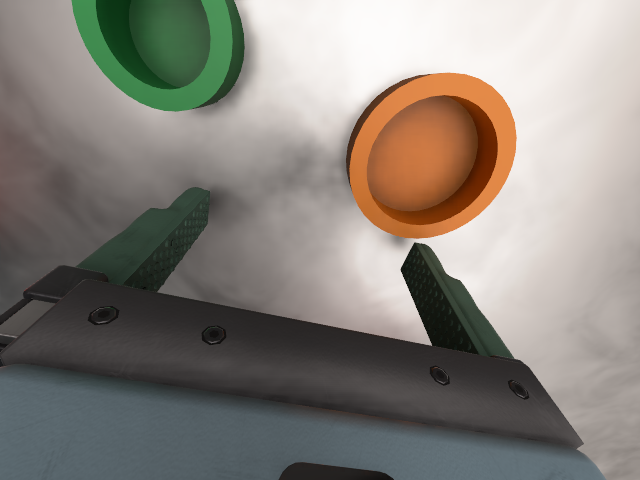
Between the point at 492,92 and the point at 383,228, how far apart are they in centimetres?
7.3

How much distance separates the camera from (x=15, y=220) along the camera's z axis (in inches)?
6.33

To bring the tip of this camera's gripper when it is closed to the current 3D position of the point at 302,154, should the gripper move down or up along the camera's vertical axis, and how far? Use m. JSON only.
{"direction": "up", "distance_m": 0.040}

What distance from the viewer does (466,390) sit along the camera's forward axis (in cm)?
6.2

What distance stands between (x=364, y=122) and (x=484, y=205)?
0.243ft

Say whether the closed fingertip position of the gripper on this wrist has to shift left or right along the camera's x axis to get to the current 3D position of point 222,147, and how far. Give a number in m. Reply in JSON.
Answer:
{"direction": "left", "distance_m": 0.046}

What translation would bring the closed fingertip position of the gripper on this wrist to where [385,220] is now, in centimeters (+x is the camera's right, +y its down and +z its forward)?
(3.7, -0.6, -0.9)

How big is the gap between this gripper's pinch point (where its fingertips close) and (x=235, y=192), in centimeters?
4.8

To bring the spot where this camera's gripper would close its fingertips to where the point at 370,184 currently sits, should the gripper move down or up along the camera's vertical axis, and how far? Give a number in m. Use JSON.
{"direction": "up", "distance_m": 0.027}

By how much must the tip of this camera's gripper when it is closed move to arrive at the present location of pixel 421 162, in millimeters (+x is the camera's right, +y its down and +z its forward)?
(57, -37, -6)

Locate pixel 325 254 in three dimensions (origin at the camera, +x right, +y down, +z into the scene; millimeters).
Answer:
(3, 9, 174)

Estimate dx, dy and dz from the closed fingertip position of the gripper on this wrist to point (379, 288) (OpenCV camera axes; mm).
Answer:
(44, 36, 35)

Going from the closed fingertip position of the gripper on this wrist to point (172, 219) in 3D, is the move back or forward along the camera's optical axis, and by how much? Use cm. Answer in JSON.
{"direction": "back", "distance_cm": 4.3}

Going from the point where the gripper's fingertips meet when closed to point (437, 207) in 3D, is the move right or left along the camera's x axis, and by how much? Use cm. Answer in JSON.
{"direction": "right", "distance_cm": 6.9}

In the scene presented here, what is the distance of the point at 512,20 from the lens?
11.8 centimetres

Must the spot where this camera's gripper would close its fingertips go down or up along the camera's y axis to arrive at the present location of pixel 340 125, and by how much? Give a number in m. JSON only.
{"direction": "up", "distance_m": 0.053}

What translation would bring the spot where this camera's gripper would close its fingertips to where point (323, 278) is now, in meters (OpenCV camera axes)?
(0.006, 0.029, 0.031)

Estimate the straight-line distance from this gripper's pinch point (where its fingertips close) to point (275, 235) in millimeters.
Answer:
27

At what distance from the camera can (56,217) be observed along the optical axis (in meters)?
0.160

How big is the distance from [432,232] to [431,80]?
0.233 feet
